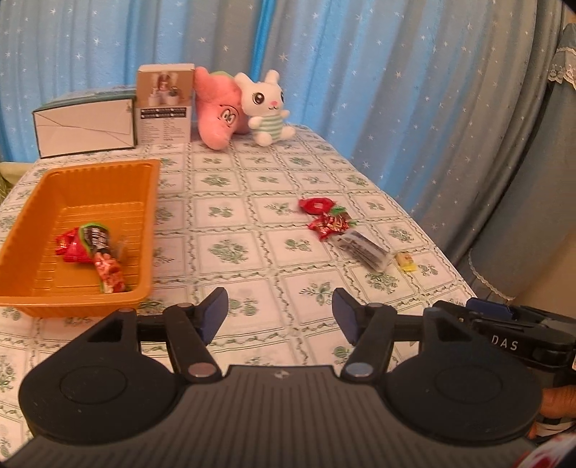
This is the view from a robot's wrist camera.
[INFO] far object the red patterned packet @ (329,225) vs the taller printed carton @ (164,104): taller printed carton
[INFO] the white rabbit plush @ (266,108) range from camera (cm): 58.4
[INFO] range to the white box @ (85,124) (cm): 45.5
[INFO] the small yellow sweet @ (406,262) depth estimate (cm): 38.0
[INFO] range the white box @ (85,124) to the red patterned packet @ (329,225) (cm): 56.8
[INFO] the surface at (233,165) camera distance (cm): 53.4
